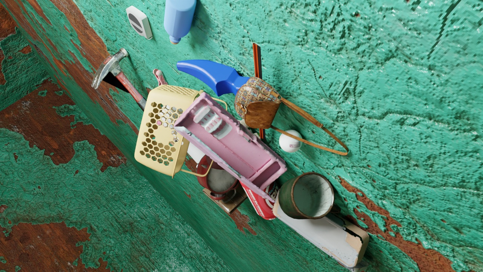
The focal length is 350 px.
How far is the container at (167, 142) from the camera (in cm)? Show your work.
Opposite edges: (170, 85), (170, 176)
Real size ~ 20.0 cm
Size in the image = 176 - 85 = 91 px
Depth = focal length * real size / size in the image = 350 * 20.0 / 91 = 76.9 cm
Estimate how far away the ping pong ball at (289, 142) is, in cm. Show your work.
Opposite edges: (290, 129), (290, 152)
Real size ~ 4.0 cm
Size in the image = 152 - 129 = 23 px
Depth = focal length * real size / size in the image = 350 * 4.0 / 23 = 60.9 cm
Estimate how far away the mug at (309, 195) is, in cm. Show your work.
Opposite edges: (278, 195), (334, 195)
Real size ~ 10.8 cm
Size in the image = 334 - 278 = 56 px
Depth = focal length * real size / size in the image = 350 * 10.8 / 56 = 67.5 cm
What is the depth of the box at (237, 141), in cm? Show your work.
Opposite edges: (175, 121), (274, 202)
Real size ~ 24.2 cm
Size in the image = sqrt((274 - 175)**2 + (202 - 121)**2) = 128 px
Depth = focal length * real size / size in the image = 350 * 24.2 / 128 = 66.2 cm
